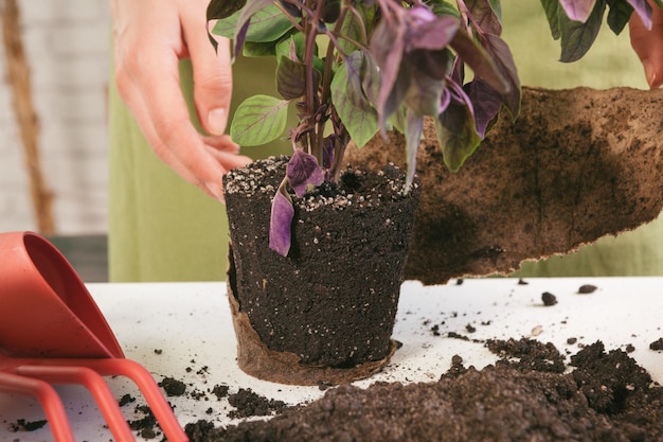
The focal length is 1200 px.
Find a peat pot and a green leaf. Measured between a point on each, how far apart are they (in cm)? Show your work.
Peat pot: pixel (318, 273), depth ~ 60.1 cm
Green leaf: pixel (355, 99), depth ~ 55.4 cm
Gap in the image plane ~ 8.5 cm
Depth gap = 60.1 - 55.4 = 4.7 cm
Straight-line distance = sqrt(gap in the image plane**2 + depth gap**2) = sqrt(8.5**2 + 4.7**2) = 9.7 cm
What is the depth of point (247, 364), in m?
0.632
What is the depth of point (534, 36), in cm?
80.7
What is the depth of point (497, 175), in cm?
71.9
